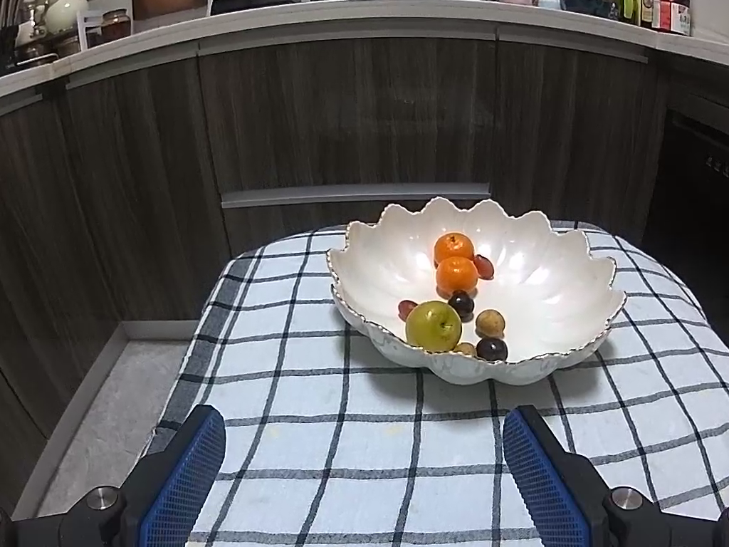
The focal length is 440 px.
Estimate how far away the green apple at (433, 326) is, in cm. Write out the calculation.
Physical span ≈ 4.7 cm
Opposite edges: (404, 326), (461, 326)
Span in pixels = 461 - 404 = 57 px
Depth = focal length × physical span / span in pixels = 440 × 4.7 / 57 = 36.3 cm
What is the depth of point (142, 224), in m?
0.93
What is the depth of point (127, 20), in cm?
105.0
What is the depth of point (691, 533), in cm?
6.1
